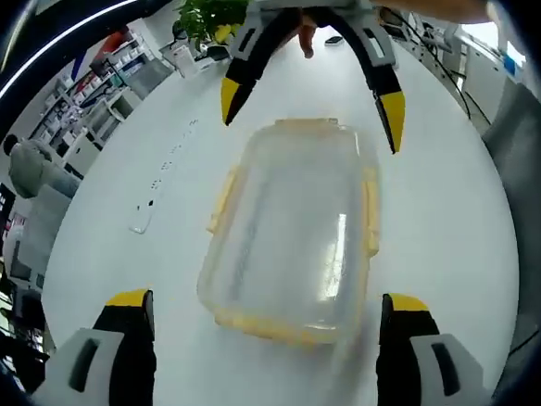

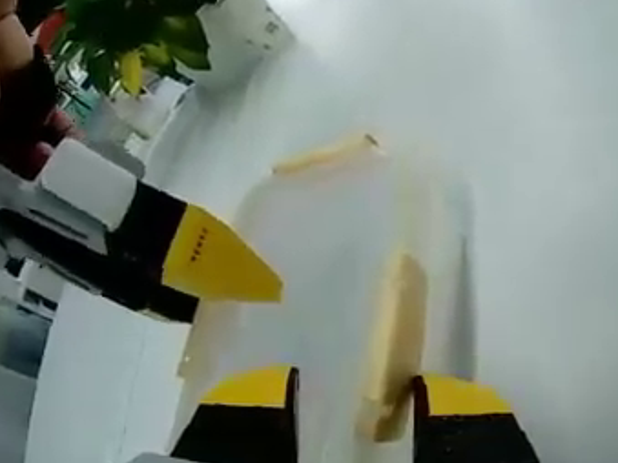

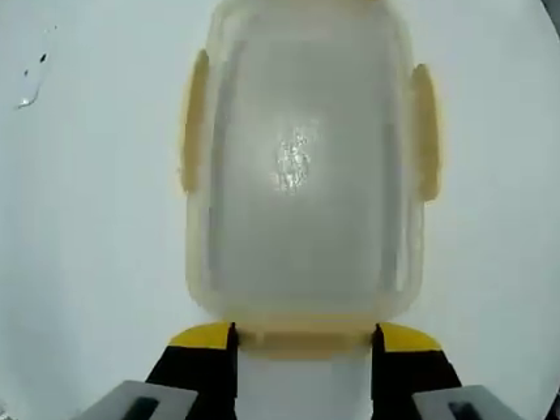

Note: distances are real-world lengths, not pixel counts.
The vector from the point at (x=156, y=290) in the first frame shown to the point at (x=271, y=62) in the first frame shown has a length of 63.5cm.
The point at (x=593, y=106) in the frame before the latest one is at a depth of 16.4cm.
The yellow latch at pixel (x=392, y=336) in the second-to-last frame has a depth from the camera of 11.5cm.
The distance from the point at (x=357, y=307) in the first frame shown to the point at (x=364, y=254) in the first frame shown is 5.2cm.
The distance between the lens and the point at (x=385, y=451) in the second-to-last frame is 16.8cm.
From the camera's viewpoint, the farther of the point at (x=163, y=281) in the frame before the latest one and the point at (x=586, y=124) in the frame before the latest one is the point at (x=586, y=124) in the frame before the latest one.
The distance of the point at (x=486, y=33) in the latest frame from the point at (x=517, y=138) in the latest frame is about 10.2cm.
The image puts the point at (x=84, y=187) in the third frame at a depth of 17.1cm.
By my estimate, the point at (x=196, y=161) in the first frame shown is 31.1cm from the camera.
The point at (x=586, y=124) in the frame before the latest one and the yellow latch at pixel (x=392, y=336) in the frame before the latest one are 16.1cm apart.
